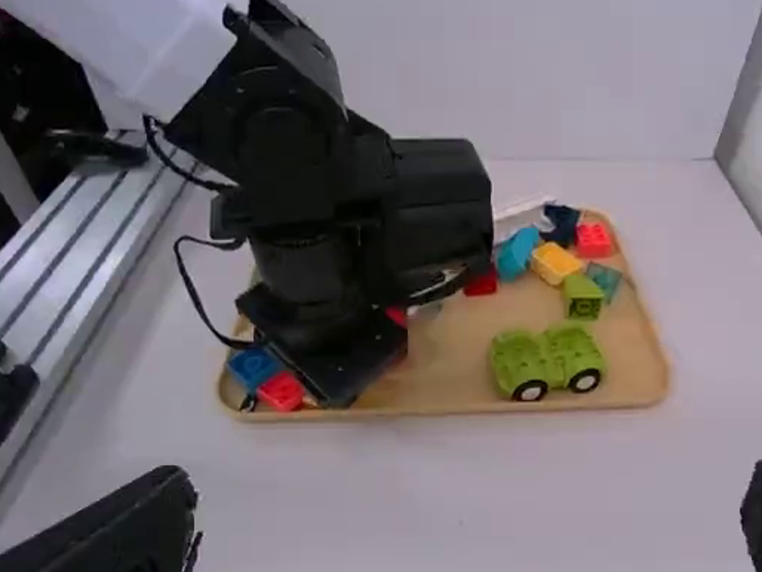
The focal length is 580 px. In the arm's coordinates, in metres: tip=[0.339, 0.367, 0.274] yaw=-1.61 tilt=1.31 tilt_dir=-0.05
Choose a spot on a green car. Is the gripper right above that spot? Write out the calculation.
Green car: pixel (547, 360)
Where the gripper would land: below the picture
Error right in the picture ~ 0.072 m
Error up in the picture ~ 0.275 m
Picture right, in the arm's axes = (cos(yaw), sin(yaw)) = (cos(-1.61), sin(-1.61)) = (-0.039, -0.999)
Picture up, in the arm's axes = (-sin(yaw), cos(yaw)) = (0.999, -0.039)
Move = error right * picture right + error up * picture up = 0.072 * (-0.039, -0.999) + 0.275 * (0.999, -0.039) = (0.272, -0.083) m
New position = tip + move = (0.339, 0.367) + (0.272, -0.083) = (0.611, 0.284) m
Length of the move = sqrt(0.272**2 + (-0.083)**2) = 0.284 m
Lined up (within 0.02 m)? 0.284 >= 0.02, so no
